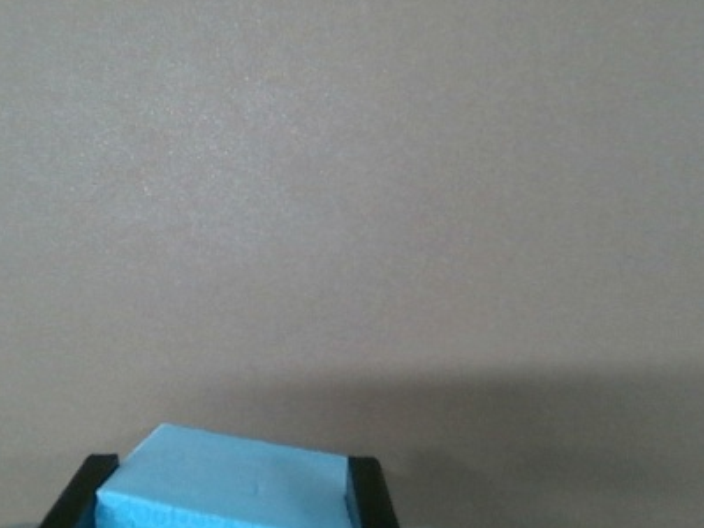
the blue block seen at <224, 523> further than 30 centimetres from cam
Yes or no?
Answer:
no
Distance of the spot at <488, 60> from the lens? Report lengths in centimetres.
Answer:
Maybe 19.3 centimetres.
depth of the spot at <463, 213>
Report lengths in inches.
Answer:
7.6 inches.
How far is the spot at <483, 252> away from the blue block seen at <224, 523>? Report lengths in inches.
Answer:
I'd say 4.0 inches.
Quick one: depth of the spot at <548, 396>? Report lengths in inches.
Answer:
Somewhere near 7.6 inches.
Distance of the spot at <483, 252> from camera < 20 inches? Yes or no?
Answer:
yes
